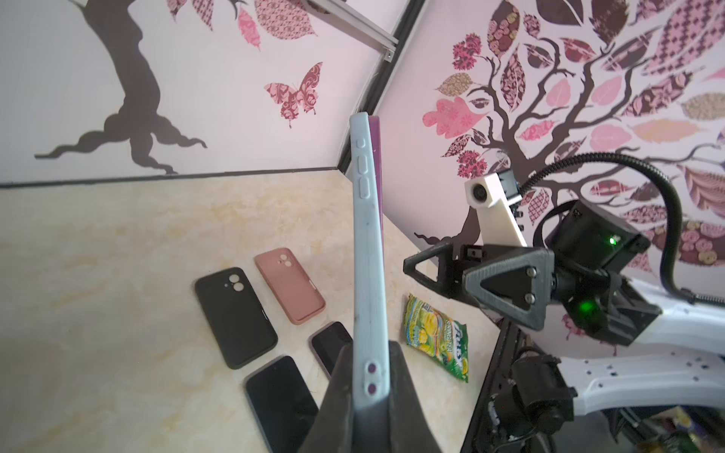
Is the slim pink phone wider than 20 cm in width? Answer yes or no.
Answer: no
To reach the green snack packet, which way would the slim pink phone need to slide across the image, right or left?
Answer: right
